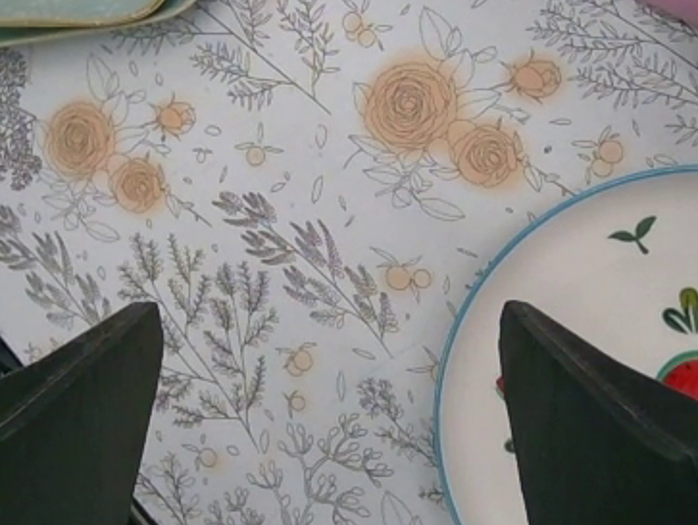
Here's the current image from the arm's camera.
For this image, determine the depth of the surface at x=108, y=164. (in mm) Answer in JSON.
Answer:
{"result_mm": 379}
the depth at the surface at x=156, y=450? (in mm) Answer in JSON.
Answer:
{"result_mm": 379}
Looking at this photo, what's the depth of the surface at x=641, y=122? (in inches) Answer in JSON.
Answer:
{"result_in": 12.4}
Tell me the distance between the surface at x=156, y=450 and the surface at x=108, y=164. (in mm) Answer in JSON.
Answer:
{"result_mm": 146}
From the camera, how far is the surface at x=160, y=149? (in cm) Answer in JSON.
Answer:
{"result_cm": 37.1}
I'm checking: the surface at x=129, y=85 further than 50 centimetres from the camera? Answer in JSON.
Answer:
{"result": false}
